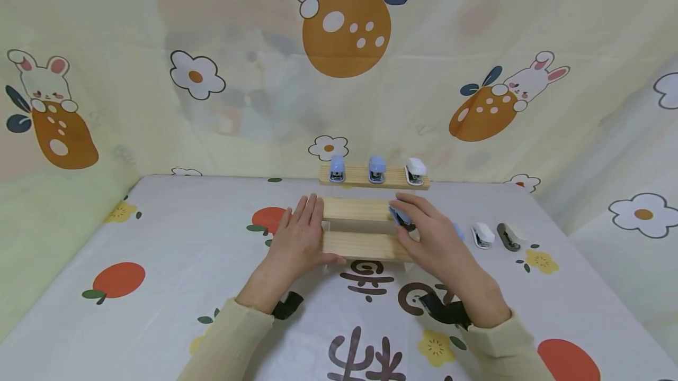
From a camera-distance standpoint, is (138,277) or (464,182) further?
(464,182)

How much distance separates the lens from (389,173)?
1.618 feet

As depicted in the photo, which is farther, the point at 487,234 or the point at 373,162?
the point at 487,234

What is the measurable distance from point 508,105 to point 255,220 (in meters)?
0.584

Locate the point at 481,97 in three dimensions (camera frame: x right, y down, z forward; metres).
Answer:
(0.300, -0.203, 0.508)

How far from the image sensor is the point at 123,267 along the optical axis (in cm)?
48.1

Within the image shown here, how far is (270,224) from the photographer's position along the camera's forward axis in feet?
1.860

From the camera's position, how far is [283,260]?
360 mm

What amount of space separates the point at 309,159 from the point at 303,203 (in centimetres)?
17.5

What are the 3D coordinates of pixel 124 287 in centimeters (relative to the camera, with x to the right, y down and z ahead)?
(-35.5, 18.9, 45.4)

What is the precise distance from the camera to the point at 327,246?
46.0 centimetres

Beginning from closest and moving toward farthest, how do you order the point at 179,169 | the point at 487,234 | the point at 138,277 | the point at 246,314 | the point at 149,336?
the point at 246,314 < the point at 149,336 < the point at 138,277 < the point at 487,234 < the point at 179,169

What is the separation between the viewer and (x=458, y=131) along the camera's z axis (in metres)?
0.573

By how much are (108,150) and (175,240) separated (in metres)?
0.272

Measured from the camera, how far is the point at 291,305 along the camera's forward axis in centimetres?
38.6

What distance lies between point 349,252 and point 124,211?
508 millimetres

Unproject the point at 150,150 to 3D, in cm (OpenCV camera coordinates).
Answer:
(-40.8, -10.3, 59.9)

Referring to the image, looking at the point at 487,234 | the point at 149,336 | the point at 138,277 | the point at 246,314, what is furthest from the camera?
the point at 487,234

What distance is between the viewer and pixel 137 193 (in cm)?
61.9

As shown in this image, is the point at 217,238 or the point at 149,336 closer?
the point at 149,336

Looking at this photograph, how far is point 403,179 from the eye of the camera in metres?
0.474

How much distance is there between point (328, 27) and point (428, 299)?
453mm

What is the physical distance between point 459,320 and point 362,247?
0.183 m
